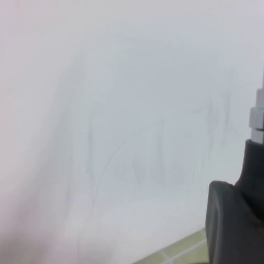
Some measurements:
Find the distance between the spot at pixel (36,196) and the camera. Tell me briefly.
About 20.9 cm from the camera.
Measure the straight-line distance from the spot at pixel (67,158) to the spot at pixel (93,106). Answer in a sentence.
I'd say 3.7 cm.
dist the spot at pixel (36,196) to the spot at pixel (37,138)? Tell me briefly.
4.2 cm or so.
